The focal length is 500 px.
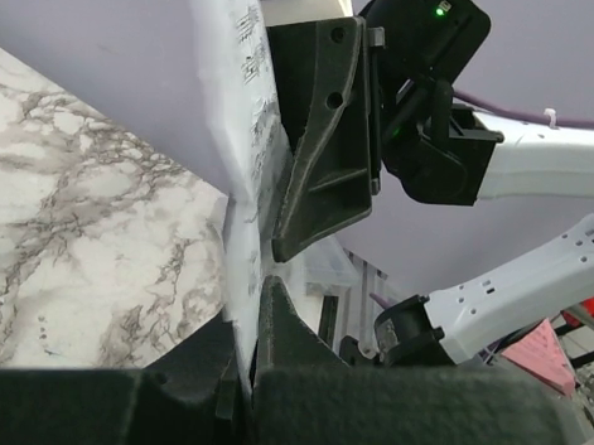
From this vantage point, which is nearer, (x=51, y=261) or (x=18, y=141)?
(x=51, y=261)

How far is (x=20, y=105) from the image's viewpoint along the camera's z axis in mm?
639

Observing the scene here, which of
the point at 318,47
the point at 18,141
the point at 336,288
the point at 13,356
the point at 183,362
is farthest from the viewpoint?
the point at 336,288

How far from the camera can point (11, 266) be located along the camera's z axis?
17.86 inches

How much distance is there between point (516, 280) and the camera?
477 mm

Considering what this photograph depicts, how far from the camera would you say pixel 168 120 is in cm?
76.5

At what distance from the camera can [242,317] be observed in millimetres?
107

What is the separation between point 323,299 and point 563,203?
38.3 centimetres

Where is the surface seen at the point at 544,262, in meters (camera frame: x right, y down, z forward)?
(0.234, 0.038, 0.472)

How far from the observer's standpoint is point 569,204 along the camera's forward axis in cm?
73.5

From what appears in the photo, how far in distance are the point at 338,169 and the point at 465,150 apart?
13.8 centimetres

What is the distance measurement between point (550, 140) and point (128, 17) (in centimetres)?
59.5

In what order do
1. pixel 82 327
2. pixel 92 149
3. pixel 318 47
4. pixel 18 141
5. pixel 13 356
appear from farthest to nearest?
pixel 92 149, pixel 18 141, pixel 82 327, pixel 13 356, pixel 318 47

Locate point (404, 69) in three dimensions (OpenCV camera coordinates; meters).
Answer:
(0.069, -0.098, 0.318)

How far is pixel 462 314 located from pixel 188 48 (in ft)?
1.701

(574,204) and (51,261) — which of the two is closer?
(51,261)

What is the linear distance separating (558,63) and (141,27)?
1.858ft

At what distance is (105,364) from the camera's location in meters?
0.436

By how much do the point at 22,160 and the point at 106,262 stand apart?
0.552 feet

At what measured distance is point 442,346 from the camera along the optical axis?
1.588 feet

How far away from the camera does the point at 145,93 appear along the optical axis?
752 mm

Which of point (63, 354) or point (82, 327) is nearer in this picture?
point (63, 354)

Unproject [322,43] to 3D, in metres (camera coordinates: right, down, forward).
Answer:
(0.012, -0.087, 0.241)
